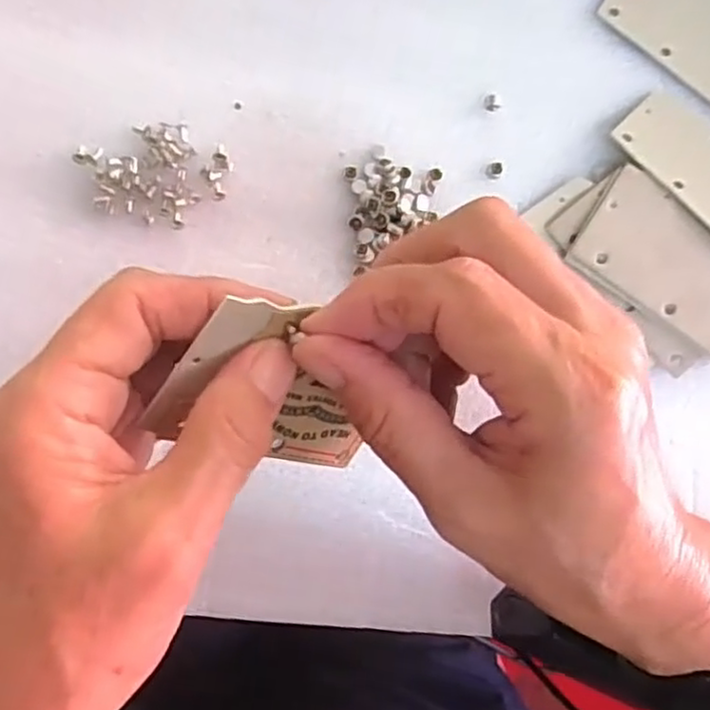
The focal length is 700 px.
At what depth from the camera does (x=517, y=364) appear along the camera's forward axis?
16.6cm

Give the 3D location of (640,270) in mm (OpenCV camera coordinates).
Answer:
(119, -35, 304)

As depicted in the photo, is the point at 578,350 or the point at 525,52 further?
the point at 525,52

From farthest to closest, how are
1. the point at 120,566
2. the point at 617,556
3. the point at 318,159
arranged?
1. the point at 318,159
2. the point at 617,556
3. the point at 120,566

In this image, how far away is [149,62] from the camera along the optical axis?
297mm

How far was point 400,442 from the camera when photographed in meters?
0.19

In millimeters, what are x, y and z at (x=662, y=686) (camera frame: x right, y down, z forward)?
(92, 100, 212)

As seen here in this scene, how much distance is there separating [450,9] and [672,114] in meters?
0.11

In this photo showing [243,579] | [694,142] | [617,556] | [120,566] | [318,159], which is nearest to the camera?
[120,566]

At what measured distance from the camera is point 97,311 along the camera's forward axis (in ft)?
0.58

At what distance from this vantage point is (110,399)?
177 mm

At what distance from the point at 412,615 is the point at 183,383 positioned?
143 millimetres

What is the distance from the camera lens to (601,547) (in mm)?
181

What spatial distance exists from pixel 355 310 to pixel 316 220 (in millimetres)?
120

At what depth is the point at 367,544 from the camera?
0.907 feet

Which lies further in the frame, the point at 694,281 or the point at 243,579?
the point at 694,281

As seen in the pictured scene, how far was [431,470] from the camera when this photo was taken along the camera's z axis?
18.7 centimetres

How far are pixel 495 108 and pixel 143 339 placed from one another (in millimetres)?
209

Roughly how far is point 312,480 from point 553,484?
0.13 m

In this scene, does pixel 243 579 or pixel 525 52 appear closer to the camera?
pixel 243 579

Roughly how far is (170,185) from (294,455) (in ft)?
0.41

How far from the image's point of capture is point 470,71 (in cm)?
32.4

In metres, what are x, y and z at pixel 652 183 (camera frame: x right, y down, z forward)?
(0.129, -0.074, 0.316)
